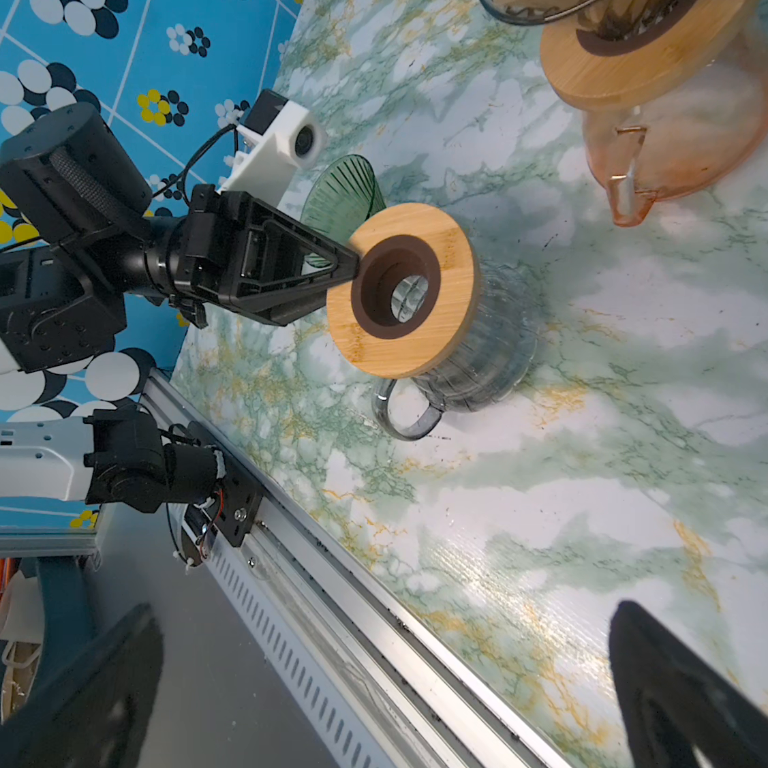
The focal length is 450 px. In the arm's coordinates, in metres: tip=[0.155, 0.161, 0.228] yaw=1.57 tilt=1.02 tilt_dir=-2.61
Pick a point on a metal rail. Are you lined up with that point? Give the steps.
Metal rail: pixel (330, 642)
Spot straight below the gripper: (632, 576)
Error right in the image ~ -0.245 m
Error up in the image ~ -0.056 m
Image right, in the arm's axes = (cos(yaw), sin(yaw)) = (cos(1.57), sin(1.57)) = (0.001, 1.000)
Image up, in the arm's axes = (-sin(yaw), cos(yaw)) = (-1.000, 0.001)
Move = error right * image right + error up * image up = -0.245 * (0.001, 1.000) + (-0.056) * (-1.000, 0.001) = (0.056, -0.245) m
Target = tip + move = (0.155, 0.161) + (0.056, -0.245) = (0.211, -0.084) m
Length of the move = sqrt(0.056**2 + (-0.245)**2) = 0.251 m
Lined up (within 0.02 m)? 0.251 >= 0.02, so no
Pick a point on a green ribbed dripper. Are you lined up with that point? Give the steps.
Green ribbed dripper: pixel (344, 185)
Spot straight below the gripper: (632, 576)
Error right in the image ~ -0.168 m
Error up in the image ~ 0.303 m
Image right, in the arm's axes = (cos(yaw), sin(yaw)) = (cos(1.57), sin(1.57)) = (0.001, 1.000)
Image up, in the arm's axes = (-sin(yaw), cos(yaw)) = (-1.000, 0.001)
Move = error right * image right + error up * image up = -0.168 * (0.001, 1.000) + 0.303 * (-1.000, 0.001) = (-0.303, -0.168) m
Target = tip + move = (0.155, 0.161) + (-0.303, -0.168) = (-0.148, -0.007) m
Length of the move = sqrt((-0.303)**2 + (-0.168)**2) = 0.346 m
Lined up (within 0.02 m)? 0.346 >= 0.02, so no
